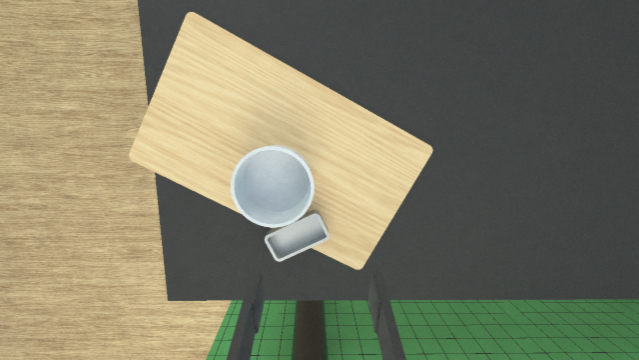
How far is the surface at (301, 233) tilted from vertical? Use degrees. 90 degrees
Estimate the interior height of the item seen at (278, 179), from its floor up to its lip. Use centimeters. 5.3 cm
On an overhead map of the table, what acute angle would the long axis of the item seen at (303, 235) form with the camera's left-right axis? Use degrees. 25 degrees
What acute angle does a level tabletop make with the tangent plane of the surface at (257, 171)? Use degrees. 0 degrees
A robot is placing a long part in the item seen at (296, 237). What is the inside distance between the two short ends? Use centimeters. 9.1 cm
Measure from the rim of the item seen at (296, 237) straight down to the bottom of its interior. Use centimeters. 1.6 cm
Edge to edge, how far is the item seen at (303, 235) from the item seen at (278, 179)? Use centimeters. 1.3 cm
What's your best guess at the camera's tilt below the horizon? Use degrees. 78 degrees
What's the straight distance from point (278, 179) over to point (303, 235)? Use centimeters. 10.5 cm
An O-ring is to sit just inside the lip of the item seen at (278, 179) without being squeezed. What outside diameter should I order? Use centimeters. 11.2 cm
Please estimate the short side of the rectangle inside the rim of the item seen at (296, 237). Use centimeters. 4.2 cm
